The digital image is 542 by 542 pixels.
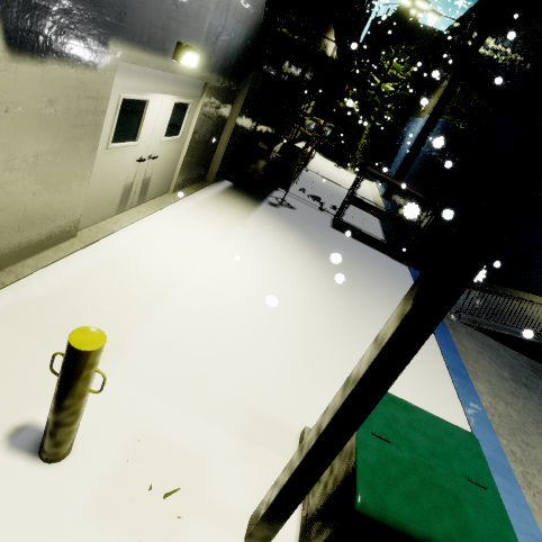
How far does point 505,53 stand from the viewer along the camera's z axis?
1295 centimetres

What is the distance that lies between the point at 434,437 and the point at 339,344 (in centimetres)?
279

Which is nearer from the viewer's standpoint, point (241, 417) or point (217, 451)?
point (217, 451)

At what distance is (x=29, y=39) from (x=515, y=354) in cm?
1080

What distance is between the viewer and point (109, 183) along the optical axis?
5.69 m

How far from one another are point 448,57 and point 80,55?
90.2ft

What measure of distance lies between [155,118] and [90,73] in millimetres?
1992

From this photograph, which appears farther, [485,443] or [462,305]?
[462,305]

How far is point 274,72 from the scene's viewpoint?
11.2 meters

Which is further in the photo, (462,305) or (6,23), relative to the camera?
(462,305)

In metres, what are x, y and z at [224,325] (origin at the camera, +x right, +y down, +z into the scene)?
(-0.63, 0.75, 5.17)

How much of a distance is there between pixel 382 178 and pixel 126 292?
819 centimetres

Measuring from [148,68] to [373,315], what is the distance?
585 cm

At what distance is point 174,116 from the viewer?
660 centimetres

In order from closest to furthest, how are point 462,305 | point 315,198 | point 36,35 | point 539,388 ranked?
1. point 36,35
2. point 539,388
3. point 462,305
4. point 315,198

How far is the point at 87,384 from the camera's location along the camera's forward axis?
2522 mm

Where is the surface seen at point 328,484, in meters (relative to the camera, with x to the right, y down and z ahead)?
(0.48, 1.71, 2.97)

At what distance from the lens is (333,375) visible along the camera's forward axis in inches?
206

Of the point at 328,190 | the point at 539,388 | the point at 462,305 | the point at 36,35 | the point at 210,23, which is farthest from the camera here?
the point at 328,190

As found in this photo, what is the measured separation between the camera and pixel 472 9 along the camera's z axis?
17.0 meters

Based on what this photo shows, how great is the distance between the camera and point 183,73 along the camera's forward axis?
5.89 meters

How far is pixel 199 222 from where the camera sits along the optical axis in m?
7.63

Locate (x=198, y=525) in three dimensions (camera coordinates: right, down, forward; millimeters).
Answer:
(-530, 1912, 2875)
